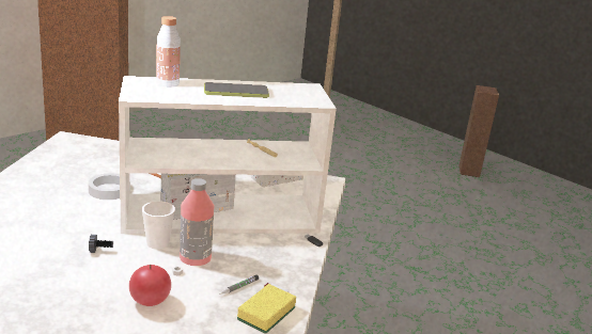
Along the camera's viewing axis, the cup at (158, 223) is 1.4 m out.
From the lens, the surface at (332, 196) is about 1.7 m away.
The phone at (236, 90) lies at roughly 1.4 m from the camera.
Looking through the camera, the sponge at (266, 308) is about 1.2 m away.
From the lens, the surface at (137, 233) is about 1.4 m away.
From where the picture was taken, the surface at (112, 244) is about 1.4 m away.
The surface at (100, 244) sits 1.4 m from the camera.
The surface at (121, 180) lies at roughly 1.4 m from the camera.
